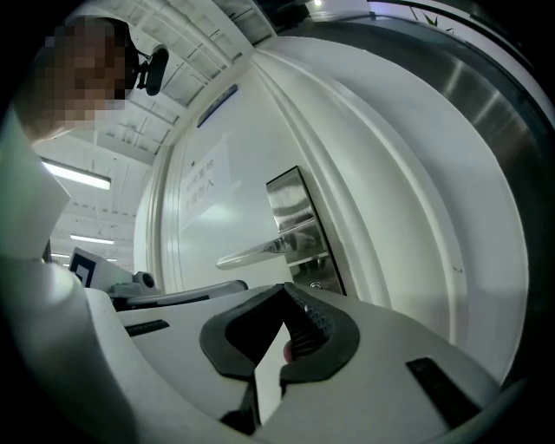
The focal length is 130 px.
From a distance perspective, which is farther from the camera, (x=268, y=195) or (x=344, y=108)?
(x=268, y=195)

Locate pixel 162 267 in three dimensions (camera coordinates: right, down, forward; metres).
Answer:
(-0.544, 0.221, 0.472)

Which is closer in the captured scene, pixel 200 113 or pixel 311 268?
pixel 311 268

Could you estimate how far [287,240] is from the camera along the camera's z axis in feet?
0.486

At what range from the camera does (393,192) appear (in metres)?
0.107

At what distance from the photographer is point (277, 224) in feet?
0.683

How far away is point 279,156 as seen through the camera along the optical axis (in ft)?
0.792

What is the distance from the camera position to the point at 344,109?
139mm

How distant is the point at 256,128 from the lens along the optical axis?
0.966 feet

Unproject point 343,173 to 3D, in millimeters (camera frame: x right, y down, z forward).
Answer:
(79, -56, 144)

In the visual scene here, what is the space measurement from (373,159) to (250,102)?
0.441 meters

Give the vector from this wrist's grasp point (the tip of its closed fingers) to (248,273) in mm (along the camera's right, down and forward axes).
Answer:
(-51, 48, 128)

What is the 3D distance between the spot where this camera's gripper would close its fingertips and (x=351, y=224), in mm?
106

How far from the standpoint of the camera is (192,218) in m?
0.369

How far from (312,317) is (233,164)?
34.2cm

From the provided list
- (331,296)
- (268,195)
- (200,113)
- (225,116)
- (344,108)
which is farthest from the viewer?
(200,113)

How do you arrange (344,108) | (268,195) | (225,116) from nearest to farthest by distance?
1. (344,108)
2. (268,195)
3. (225,116)

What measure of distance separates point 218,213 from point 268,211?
144 millimetres

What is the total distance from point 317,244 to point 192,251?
0.361 metres

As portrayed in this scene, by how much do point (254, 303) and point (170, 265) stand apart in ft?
1.860

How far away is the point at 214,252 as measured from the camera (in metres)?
0.288

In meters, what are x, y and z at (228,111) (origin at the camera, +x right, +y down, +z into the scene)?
(-0.196, -0.424, 0.402)

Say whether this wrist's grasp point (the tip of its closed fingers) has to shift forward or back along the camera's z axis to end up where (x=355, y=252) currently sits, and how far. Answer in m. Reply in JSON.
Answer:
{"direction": "forward", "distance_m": 0.024}

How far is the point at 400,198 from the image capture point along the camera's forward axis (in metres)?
0.103

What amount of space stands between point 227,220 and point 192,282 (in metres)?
0.239

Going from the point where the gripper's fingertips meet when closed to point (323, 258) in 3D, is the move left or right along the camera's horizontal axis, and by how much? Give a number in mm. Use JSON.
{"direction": "right", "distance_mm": 67}

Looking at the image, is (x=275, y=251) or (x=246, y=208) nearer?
(x=275, y=251)
